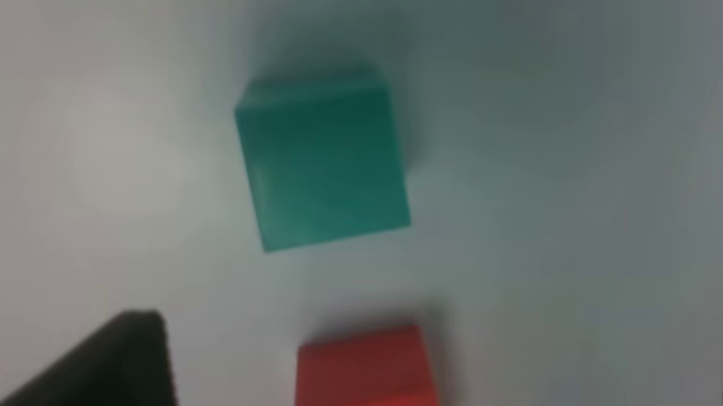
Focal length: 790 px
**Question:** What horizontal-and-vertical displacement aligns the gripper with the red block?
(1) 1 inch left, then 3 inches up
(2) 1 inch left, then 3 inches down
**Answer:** 2

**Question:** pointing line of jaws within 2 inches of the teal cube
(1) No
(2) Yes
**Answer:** 2

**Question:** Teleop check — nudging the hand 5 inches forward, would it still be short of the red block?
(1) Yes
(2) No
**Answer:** 2

